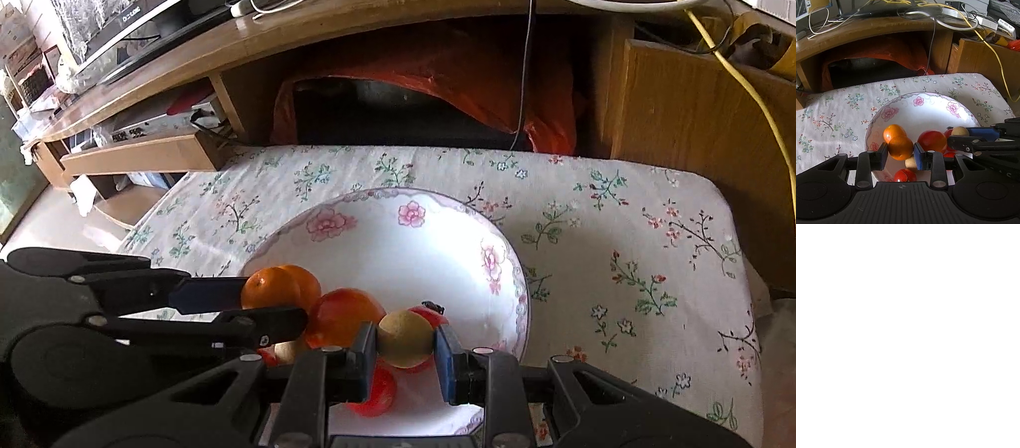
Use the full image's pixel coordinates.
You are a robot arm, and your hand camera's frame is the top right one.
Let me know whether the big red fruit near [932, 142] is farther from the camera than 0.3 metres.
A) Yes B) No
B)
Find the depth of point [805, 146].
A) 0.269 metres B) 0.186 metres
B)
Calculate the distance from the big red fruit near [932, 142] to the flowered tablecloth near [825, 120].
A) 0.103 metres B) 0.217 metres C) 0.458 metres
B)
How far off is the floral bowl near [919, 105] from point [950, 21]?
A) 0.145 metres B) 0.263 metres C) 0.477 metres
B)
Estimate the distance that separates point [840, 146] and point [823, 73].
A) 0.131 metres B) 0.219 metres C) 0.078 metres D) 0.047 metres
B)
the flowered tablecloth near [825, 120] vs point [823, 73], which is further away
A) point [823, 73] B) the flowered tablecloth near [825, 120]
A)
